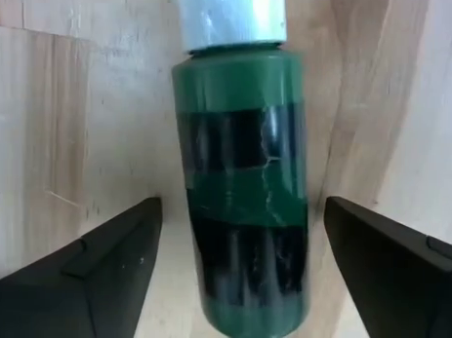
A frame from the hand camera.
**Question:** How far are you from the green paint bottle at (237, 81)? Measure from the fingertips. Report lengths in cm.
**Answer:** 5.3 centimetres

